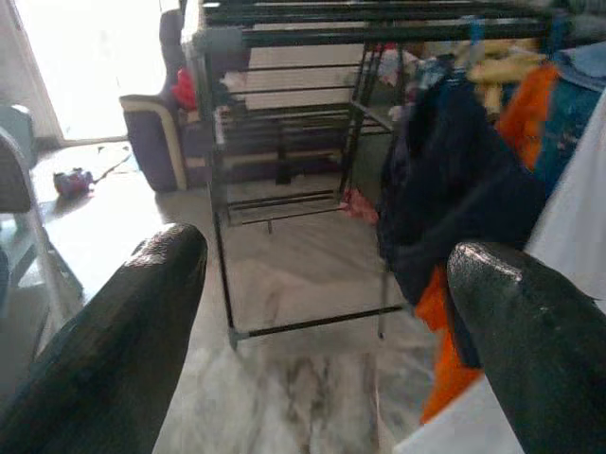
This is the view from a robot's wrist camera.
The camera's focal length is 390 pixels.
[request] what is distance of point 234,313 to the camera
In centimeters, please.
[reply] 113.6 cm.
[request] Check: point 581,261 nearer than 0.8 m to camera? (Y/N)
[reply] Y.
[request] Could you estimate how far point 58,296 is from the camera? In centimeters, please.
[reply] 65.8 cm.
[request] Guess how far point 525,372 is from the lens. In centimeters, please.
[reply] 7.1 cm.
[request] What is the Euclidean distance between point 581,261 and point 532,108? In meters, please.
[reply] 0.241 m.
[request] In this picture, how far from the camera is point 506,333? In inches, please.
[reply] 3.0 in.
